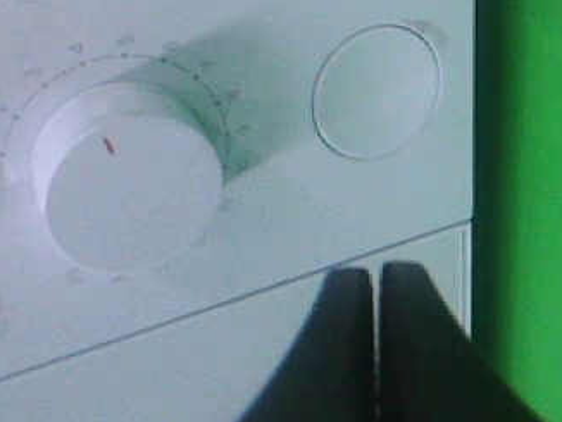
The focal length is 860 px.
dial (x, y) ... (131, 181)
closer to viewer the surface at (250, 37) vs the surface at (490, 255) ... The surface at (250, 37).
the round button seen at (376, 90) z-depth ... 209 mm.
